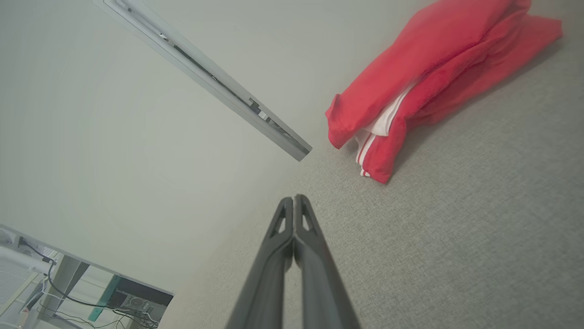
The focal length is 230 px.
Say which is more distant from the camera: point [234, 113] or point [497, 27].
point [234, 113]

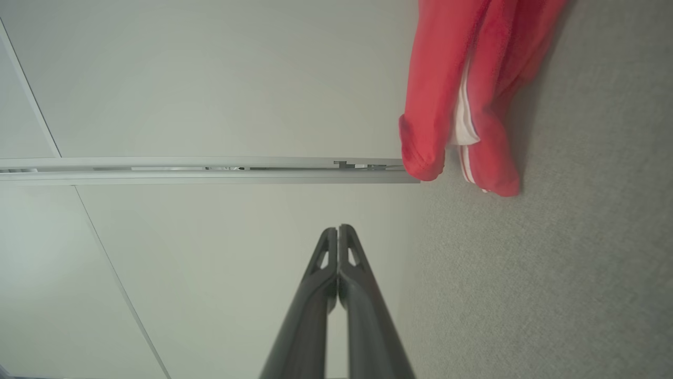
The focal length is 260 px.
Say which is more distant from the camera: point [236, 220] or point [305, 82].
point [236, 220]

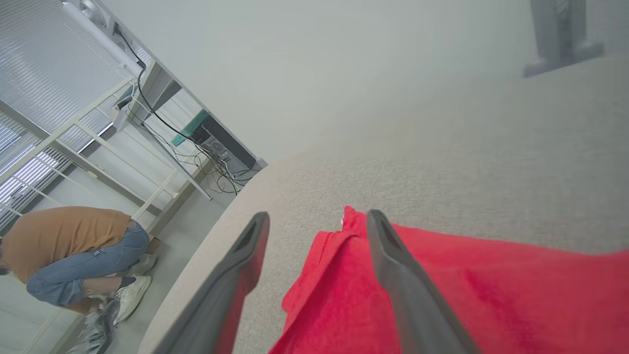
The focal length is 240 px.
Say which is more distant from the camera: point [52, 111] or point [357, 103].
point [52, 111]

